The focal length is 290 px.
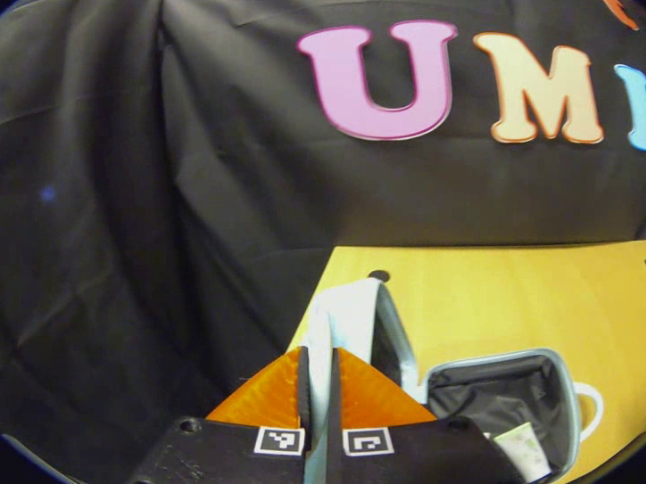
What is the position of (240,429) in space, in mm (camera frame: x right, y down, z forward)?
(-24, 63, 65)

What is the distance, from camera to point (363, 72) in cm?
49.7

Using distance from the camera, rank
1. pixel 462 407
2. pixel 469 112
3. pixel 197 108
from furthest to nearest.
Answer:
pixel 197 108 > pixel 469 112 > pixel 462 407

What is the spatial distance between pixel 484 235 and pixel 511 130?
0.313 metres

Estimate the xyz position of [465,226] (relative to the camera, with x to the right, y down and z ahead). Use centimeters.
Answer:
(36.0, -4.2, 65.8)

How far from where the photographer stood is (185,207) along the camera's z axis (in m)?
0.717

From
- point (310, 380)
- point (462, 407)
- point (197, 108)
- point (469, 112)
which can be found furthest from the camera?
point (197, 108)

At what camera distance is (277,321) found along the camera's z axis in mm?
986

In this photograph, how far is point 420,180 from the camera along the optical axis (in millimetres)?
619

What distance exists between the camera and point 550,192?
534mm

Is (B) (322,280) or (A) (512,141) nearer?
(A) (512,141)

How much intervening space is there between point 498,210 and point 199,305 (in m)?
0.848

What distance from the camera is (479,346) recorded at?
0.448 metres

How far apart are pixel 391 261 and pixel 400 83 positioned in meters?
0.495

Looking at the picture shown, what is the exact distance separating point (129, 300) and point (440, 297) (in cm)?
68.1

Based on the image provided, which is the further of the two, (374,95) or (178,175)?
(178,175)

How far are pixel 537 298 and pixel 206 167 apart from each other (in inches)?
35.84

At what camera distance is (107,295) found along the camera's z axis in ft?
1.475

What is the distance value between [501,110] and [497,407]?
0.644m

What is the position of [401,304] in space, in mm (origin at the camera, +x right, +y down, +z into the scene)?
(172, 155, 593)

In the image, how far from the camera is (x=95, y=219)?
1.433 feet

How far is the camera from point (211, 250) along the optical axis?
0.803 meters
